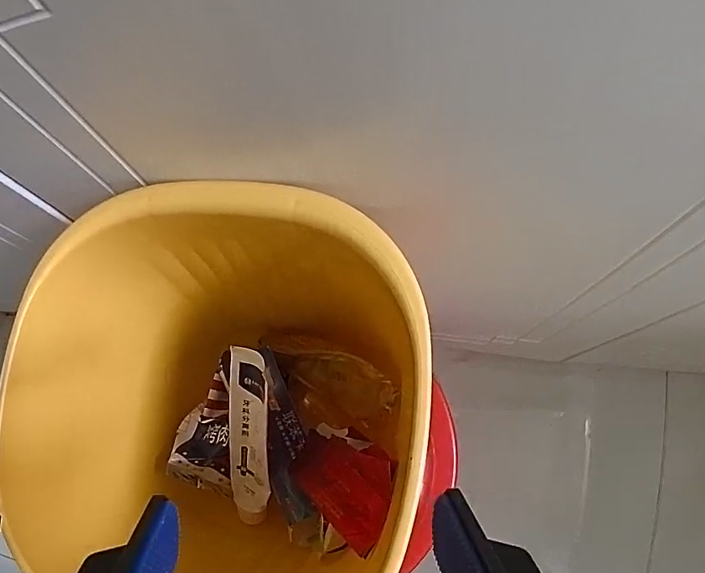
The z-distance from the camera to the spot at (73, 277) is 0.249 m.
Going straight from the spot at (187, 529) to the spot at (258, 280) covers 0.196 m.
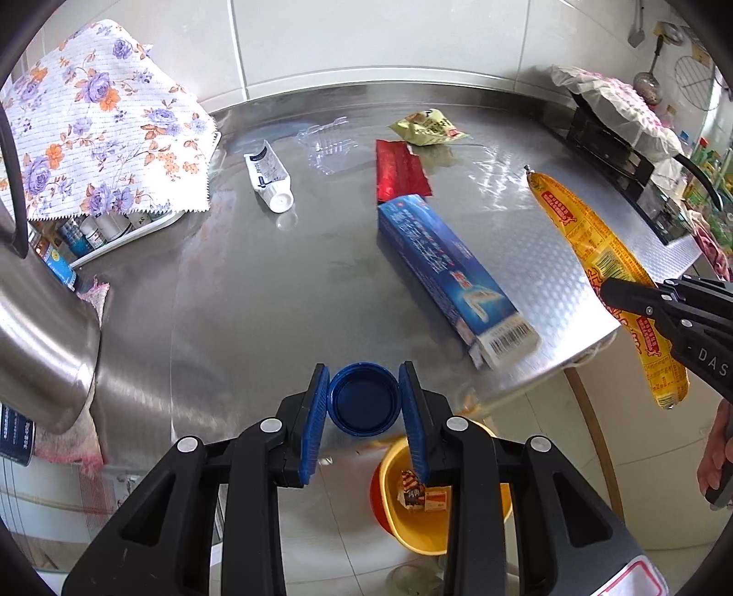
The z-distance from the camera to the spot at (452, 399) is 0.159 m.
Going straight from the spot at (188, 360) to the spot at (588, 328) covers 0.318 m.
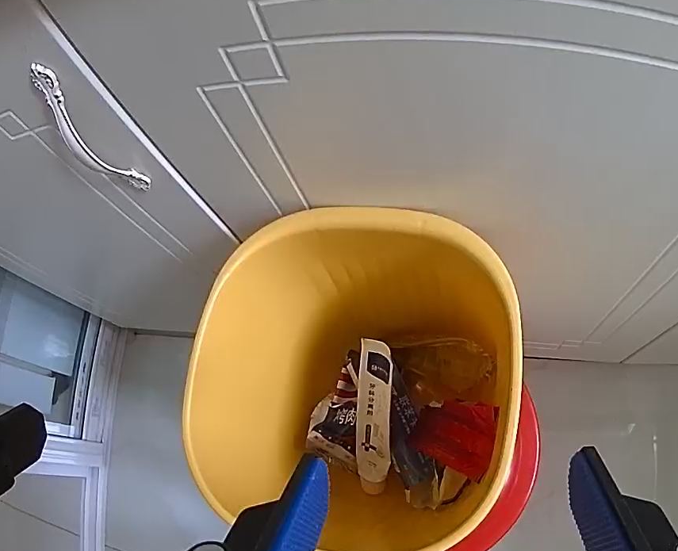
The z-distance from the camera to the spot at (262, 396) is 0.399 m.
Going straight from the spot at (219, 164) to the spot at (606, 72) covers 0.231 m.
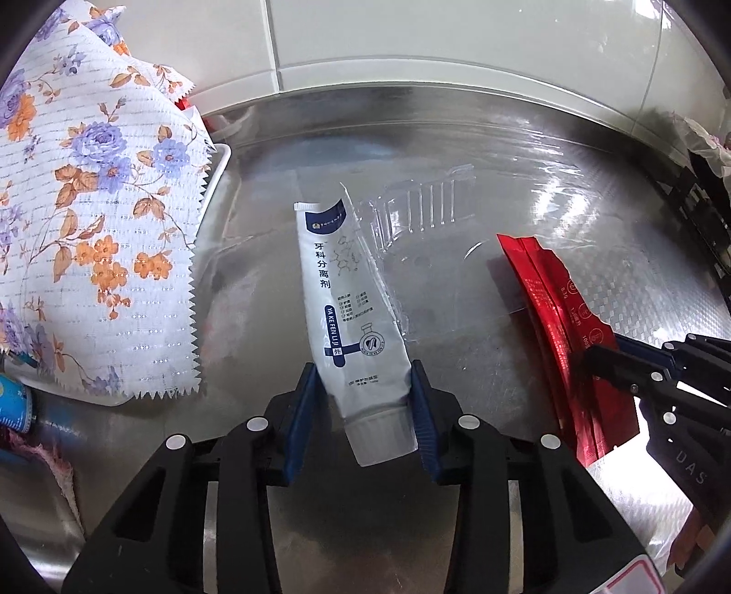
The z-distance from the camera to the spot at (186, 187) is 0.132 m.
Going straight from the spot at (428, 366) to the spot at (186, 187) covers 0.168 m.
